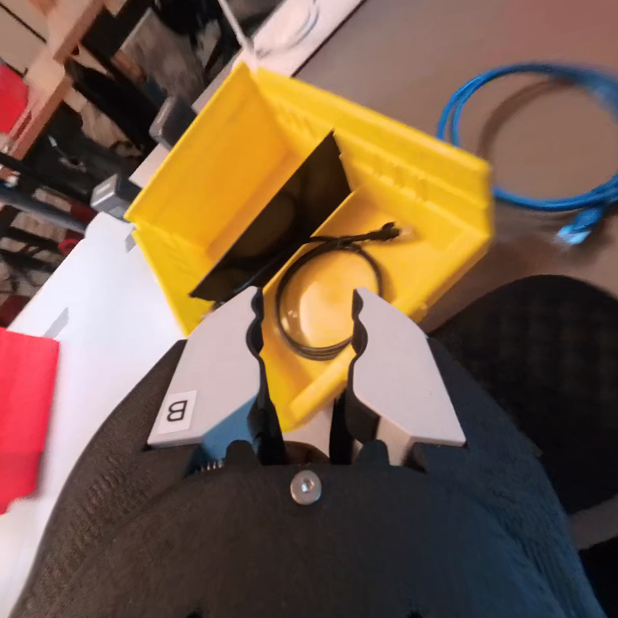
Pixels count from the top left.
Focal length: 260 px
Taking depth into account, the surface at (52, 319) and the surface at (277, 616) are 759 millimetres apart.
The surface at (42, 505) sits 412 millimetres from the camera.
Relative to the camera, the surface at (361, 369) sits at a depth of 79 millimetres.
